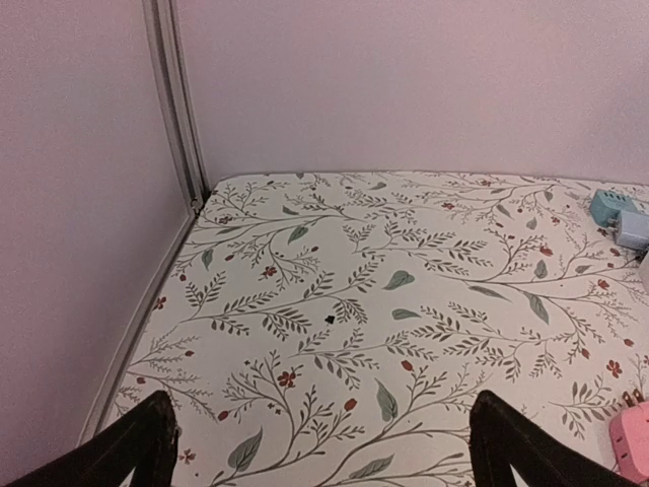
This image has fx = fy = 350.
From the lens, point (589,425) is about 0.168m away.
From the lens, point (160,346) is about 0.249m away.
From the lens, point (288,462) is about 0.179m away.
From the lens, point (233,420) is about 0.202m away.
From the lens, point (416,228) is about 0.358m away.
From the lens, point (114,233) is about 0.302m away.
